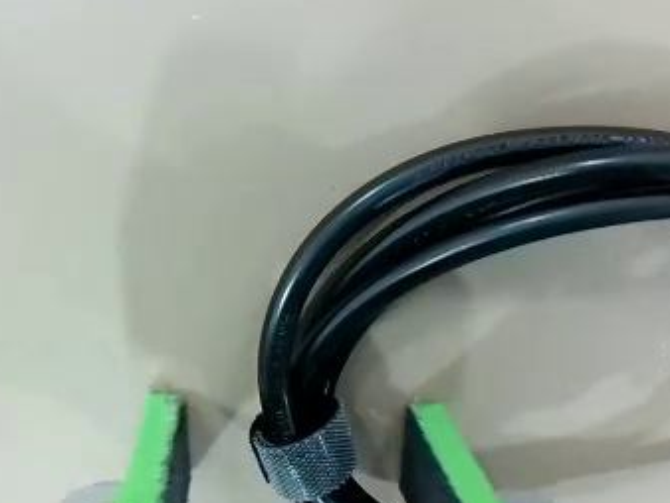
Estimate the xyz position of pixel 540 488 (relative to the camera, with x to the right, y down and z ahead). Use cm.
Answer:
(4.9, 5.5, 15.7)

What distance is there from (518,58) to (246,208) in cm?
5.6

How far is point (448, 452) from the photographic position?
0.124 metres

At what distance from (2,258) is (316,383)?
0.068 meters

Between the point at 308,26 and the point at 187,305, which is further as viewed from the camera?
the point at 187,305

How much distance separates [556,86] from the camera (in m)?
0.122

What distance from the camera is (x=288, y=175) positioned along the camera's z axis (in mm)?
129

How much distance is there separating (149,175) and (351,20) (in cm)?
4.6

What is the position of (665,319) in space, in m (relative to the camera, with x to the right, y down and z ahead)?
(0.070, 0.014, 0.140)

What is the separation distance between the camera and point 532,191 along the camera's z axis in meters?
0.119

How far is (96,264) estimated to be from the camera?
0.444ft

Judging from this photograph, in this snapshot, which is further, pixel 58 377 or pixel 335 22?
pixel 58 377

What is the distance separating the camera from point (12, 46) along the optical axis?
118 mm

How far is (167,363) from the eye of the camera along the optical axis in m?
0.144

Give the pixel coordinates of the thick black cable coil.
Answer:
(569,199)

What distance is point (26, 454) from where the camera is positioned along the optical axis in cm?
15.5

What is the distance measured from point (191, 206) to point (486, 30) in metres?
0.062

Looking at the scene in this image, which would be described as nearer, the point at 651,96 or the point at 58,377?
the point at 651,96
